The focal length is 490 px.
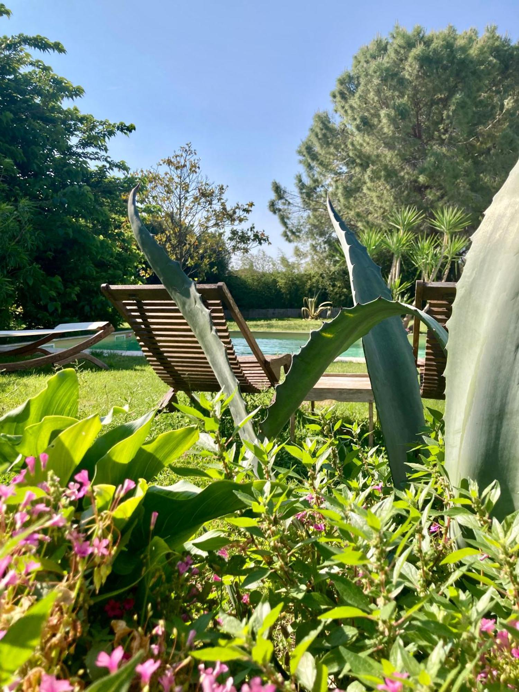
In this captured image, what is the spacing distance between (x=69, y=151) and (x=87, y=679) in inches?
601

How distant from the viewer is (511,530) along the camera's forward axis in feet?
1.69

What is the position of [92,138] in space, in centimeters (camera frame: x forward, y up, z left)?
(1381, 579, 467)

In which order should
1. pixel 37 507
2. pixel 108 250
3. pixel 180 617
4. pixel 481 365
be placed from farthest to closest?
pixel 108 250 > pixel 481 365 > pixel 180 617 > pixel 37 507

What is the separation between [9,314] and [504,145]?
23.1 metres

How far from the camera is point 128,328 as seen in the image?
15602 millimetres

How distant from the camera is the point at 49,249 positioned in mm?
11586

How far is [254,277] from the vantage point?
27.0 meters

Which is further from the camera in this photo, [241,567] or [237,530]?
[237,530]

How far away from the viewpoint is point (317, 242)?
3216cm

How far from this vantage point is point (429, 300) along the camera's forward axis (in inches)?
132

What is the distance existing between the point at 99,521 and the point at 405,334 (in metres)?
0.98

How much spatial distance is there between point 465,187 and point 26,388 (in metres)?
23.3

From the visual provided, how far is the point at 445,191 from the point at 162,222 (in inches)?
546

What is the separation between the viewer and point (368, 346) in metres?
1.17

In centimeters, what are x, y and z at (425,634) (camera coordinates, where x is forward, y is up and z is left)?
(47, -28, -16)

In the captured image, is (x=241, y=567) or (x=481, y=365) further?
(x=481, y=365)

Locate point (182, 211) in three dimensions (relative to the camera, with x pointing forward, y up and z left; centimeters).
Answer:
(1994, 541, 312)

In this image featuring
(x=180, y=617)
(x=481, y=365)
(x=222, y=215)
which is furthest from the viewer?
(x=222, y=215)

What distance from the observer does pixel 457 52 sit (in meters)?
24.1

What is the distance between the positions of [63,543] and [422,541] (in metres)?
0.40

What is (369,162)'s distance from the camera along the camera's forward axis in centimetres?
2588

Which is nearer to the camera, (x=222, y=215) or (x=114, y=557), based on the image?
(x=114, y=557)
